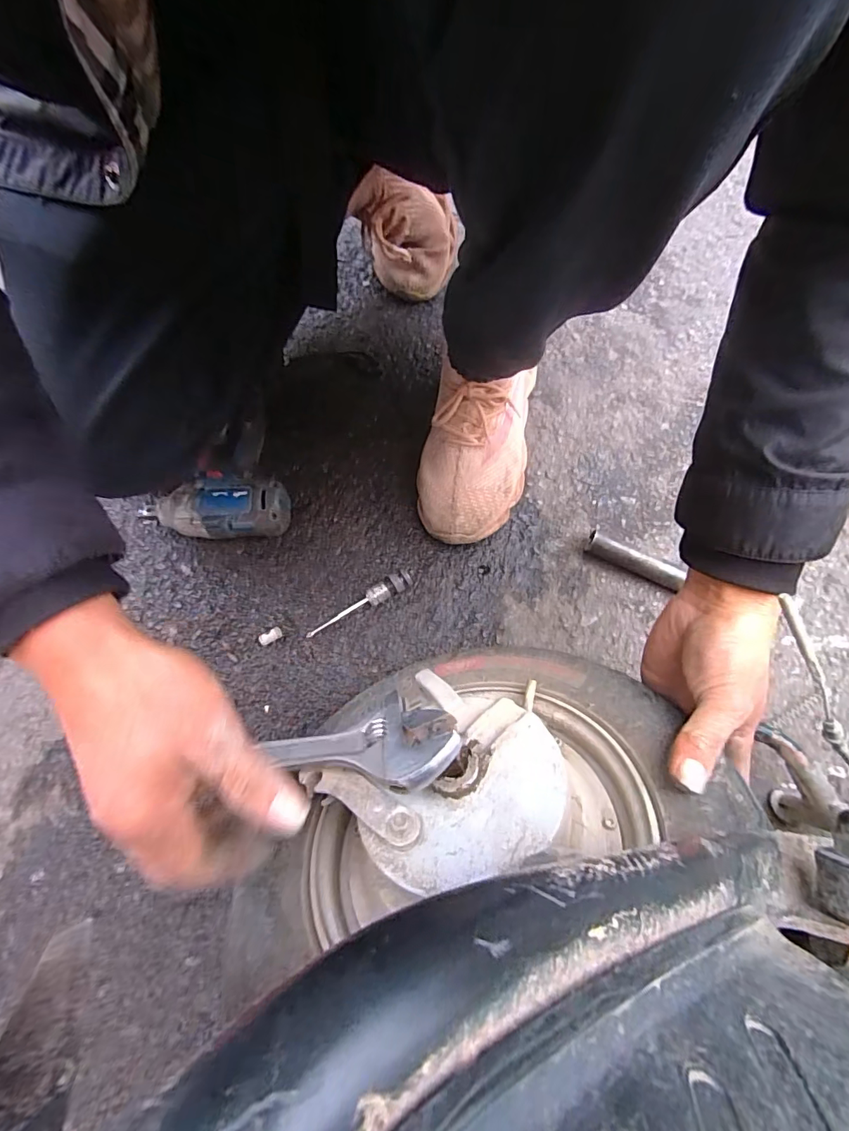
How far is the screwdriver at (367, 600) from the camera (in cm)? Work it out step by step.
Edges: (305, 638), (411, 575)
Actual size across the line of sight ≈ 13.2 cm
Apparent size = √((411 − 305)² + (638 − 575)²) = 123 px
Focal length ≈ 460 px
Distance from the camera = focal length × actual size ÷ apparent size = 460 × 13.2 ÷ 123 = 49.4 cm
